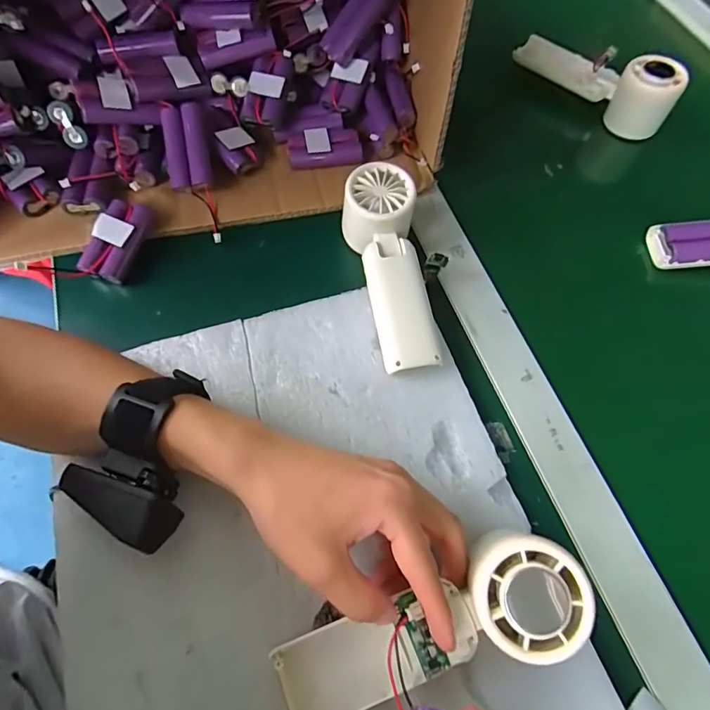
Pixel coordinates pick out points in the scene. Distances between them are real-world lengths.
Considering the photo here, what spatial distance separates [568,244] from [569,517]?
261mm

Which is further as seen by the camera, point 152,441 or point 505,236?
point 505,236

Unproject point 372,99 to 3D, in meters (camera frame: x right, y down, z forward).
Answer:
(0.016, -0.235, 0.428)

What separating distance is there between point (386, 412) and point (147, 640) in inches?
7.61

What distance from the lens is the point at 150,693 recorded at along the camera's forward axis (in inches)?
9.78

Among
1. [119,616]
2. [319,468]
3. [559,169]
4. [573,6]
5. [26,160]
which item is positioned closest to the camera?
[319,468]

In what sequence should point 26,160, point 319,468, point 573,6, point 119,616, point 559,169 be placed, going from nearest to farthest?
point 319,468 < point 119,616 < point 26,160 < point 559,169 < point 573,6

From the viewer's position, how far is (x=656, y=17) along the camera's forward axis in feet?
2.313

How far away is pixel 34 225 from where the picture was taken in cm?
39.5

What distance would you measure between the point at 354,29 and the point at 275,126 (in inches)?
4.07

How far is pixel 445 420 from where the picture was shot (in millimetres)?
322

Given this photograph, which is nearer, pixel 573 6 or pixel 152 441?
pixel 152 441

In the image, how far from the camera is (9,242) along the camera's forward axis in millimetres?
388

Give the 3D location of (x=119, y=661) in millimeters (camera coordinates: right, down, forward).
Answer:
(-128, 167, 254)

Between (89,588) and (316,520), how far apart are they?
15.1cm

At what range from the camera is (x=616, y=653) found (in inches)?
10.74

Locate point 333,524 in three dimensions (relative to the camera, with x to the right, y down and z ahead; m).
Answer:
(-0.010, 0.082, 0.225)

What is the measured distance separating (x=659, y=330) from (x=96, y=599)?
0.499 meters

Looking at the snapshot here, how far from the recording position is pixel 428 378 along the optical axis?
13.10 inches

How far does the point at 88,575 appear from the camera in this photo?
0.270 m

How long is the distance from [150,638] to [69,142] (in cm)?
37.6

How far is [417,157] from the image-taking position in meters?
0.431

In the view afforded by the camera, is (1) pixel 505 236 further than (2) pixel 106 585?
Yes
